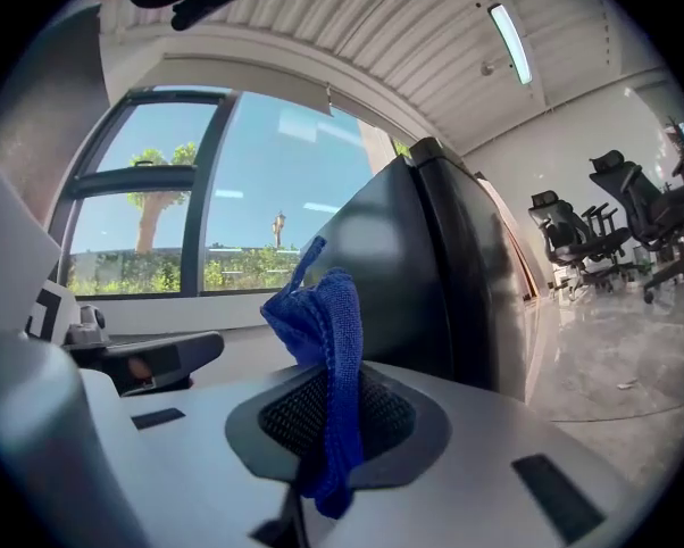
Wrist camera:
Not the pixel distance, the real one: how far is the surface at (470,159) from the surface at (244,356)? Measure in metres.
Roughly 4.224 m in a straight line.
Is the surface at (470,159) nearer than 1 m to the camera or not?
no
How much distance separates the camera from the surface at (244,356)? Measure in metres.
Roughly 0.439 m from the viewpoint.
